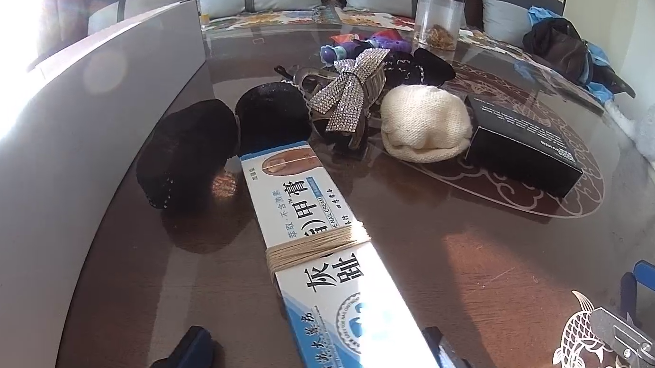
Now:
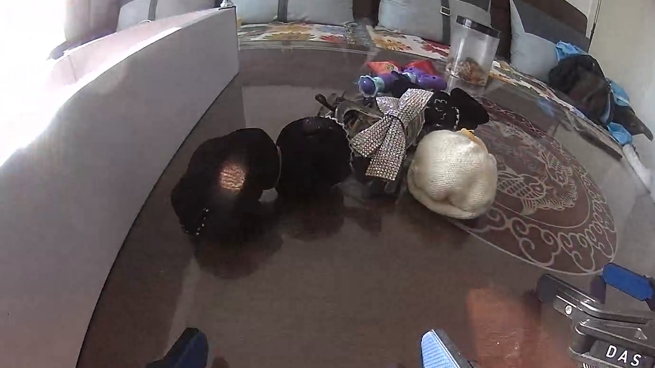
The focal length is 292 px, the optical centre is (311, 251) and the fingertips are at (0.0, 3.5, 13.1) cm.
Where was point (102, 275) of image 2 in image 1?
[78, 259]
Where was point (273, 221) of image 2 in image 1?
[243, 190]
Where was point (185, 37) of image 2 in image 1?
[147, 29]
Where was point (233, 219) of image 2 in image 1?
[200, 189]
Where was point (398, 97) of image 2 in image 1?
[355, 58]
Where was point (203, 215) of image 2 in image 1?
[168, 186]
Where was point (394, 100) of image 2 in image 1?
[351, 60]
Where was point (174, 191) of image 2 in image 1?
[139, 167]
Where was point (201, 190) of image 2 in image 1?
[165, 163]
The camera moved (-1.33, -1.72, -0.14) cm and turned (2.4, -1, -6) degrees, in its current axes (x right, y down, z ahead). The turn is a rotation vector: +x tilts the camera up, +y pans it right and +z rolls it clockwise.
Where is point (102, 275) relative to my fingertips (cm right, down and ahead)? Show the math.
Same point in image 1: (78, 259)
Lens distortion: too large to triangulate
Depth ≈ 14.0 cm
Right of the camera ≈ -12.3 cm
Down from the camera ≈ 1.4 cm
From the fingertips = (right, down, depth) - fingertips = (-12.3, 1.4, 14.0) - (0.0, 3.5, 13.1) = (-12.3, -2.1, 0.9) cm
Between the fingers? no
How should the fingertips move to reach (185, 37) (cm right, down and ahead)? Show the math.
Same point in image 1: (147, 29)
Lens distortion: too large to triangulate
Depth ≈ 18.3 cm
Right of the camera ≈ -10.8 cm
Down from the camera ≈ -18.5 cm
From the fingertips = (right, down, depth) - fingertips = (-10.8, -18.5, 18.3) - (0.0, 3.5, 13.1) = (-10.8, -22.0, 5.2) cm
Between the fingers? no
